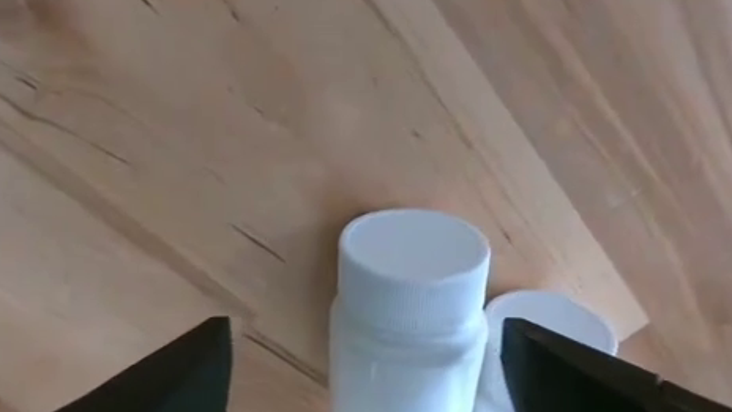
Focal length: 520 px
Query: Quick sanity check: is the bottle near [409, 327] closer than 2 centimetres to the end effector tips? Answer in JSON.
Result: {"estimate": true}
